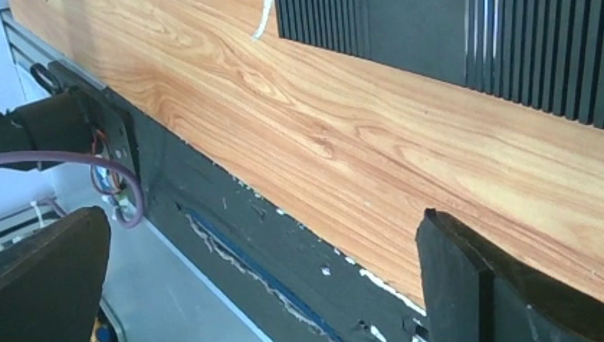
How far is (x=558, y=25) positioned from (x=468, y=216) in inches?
3.95

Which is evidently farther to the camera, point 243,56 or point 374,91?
point 243,56

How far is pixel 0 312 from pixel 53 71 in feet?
1.925

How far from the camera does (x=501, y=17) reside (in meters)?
0.157

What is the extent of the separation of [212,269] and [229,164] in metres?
0.120

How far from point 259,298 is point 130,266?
0.315 meters

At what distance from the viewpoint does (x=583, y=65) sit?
14.6cm

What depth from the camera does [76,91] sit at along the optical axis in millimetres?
560

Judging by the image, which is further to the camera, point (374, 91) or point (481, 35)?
point (374, 91)

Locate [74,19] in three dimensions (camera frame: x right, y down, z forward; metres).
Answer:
(-0.204, -0.135, 0.538)

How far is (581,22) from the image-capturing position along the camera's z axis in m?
0.140

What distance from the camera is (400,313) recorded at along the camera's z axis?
29.3 cm

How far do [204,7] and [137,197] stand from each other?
0.254 m

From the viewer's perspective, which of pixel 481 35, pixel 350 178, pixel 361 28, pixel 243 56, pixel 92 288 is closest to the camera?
pixel 92 288

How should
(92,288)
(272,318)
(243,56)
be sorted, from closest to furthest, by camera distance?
(92,288) → (243,56) → (272,318)

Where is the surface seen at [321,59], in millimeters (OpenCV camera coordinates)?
(8, -49, 268)

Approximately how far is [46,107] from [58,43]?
0.324 feet

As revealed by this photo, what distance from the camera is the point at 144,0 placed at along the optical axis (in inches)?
15.72

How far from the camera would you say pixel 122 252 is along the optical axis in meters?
0.686

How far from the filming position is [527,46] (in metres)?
0.154

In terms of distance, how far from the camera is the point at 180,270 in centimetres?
53.6

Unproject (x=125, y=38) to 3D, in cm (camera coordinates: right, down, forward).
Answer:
(-13.1, -9.9, 45.0)

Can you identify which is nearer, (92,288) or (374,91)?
(92,288)
